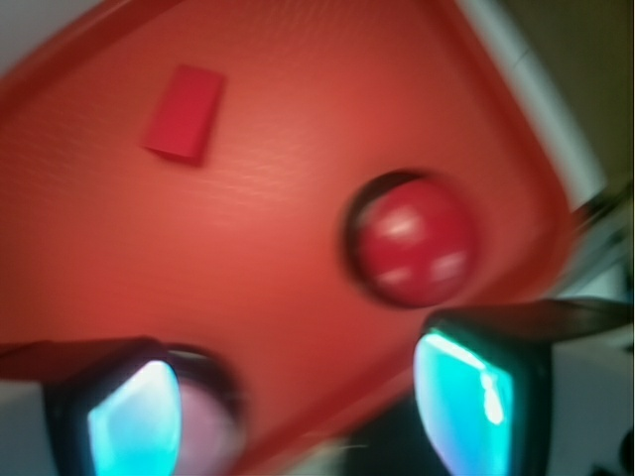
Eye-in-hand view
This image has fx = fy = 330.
How far into the scene is the spot at pixel (418,299), counting from the camera?
18.8cm.
I want to know how far the spot at pixel (288,171) is from the camera.
20.2cm.
From the camera, how far is the spot at pixel (510,164)?
21.4cm.
What depth would a depth sensor at the camera report for the spot at pixel (62,246)?
19.6cm.
